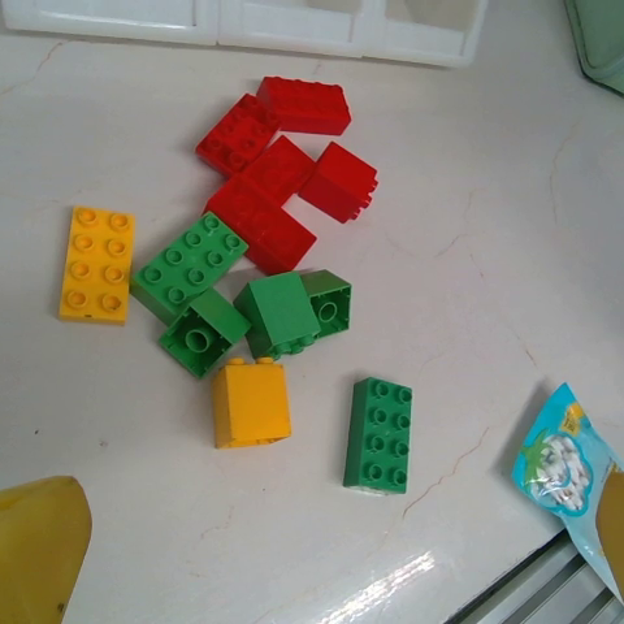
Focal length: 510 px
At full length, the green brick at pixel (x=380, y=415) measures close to 61 mm.
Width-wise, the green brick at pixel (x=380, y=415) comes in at 35 mm.
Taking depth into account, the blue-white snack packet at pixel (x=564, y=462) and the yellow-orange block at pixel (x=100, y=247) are 333 mm apart.
